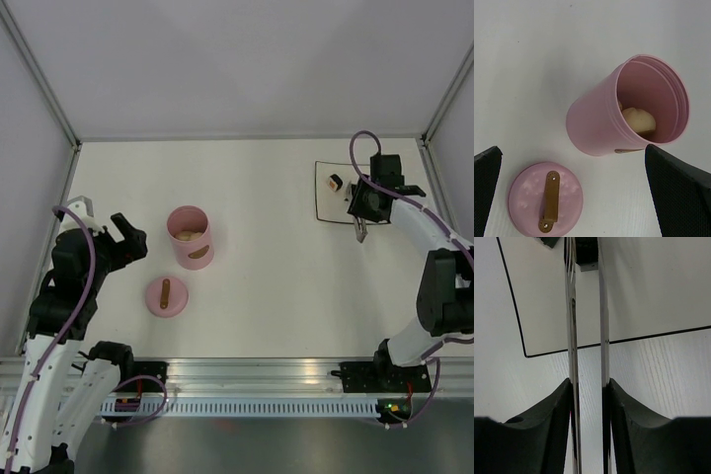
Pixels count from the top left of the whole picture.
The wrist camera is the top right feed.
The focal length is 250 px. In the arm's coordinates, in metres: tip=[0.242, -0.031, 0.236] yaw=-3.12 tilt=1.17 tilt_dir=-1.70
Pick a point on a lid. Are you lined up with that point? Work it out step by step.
Lid: at (546, 200)
Going straight down, the gripper lands at: (520, 171)
Error right in the image ~ 0.033 m
Error up in the image ~ -0.041 m
Image right, in the arm's axes = (cos(yaw), sin(yaw)) = (cos(-3.12), sin(-3.12)) = (-1.000, -0.022)
Image up, in the arm's axes = (-sin(yaw), cos(yaw)) = (0.022, -1.000)
Move = error right * image right + error up * image up = 0.033 * (-1.000, -0.022) + (-0.041) * (0.022, -1.000) = (-0.034, 0.040) m
New position = tip + move = (0.242, -0.031) + (-0.034, 0.040) = (0.208, 0.009) m
Length of the move = sqrt((-0.034)**2 + 0.040**2) = 0.052 m
Lined up (within 0.02 m)? 0.052 >= 0.02, so no
